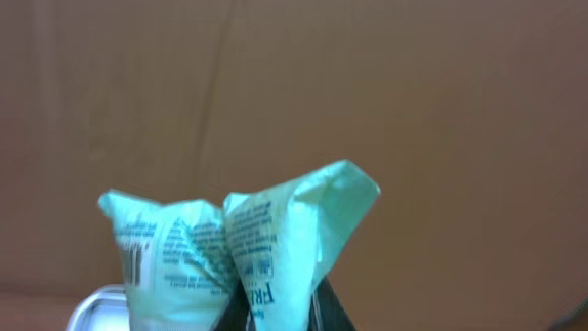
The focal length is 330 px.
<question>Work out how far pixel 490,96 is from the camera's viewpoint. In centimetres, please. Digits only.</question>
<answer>32.3</answer>
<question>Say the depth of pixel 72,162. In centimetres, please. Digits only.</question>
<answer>34.4</answer>
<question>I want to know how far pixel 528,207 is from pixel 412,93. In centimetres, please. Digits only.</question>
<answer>22.2</answer>
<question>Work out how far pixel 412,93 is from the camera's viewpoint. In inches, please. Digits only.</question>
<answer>12.5</answer>
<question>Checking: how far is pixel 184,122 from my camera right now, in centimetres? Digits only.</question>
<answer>32.7</answer>
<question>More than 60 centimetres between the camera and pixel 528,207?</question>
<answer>No</answer>
